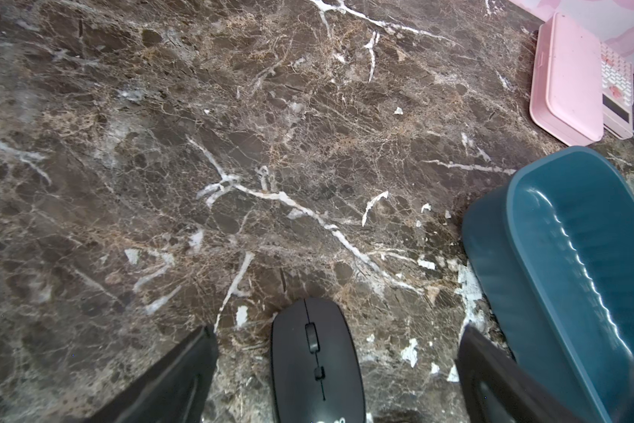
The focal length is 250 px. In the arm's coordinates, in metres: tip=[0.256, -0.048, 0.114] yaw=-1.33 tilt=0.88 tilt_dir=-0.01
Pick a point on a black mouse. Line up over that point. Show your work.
Black mouse: pixel (318, 362)
Where the gripper would land: (299, 322)
Error right in the image: about 0.013 m
Error up in the image: about -0.022 m
Image right, in the arm's axes = (cos(yaw), sin(yaw)) = (cos(-1.33), sin(-1.33)) = (0.238, -0.971)
Image up, in the arm's axes = (-sin(yaw), cos(yaw)) = (0.971, 0.238)
Move = error right * image right + error up * image up = 0.013 * (0.238, -0.971) + (-0.022) * (0.971, 0.238) = (-0.018, -0.018) m
Target = tip + move = (0.256, -0.048) + (-0.018, -0.018) = (0.238, -0.066) m
Length of the move = sqrt((-0.018)^2 + (-0.018)^2) = 0.025 m
Lined up before the move (within 0.02 m)? 0.025 >= 0.02, so no
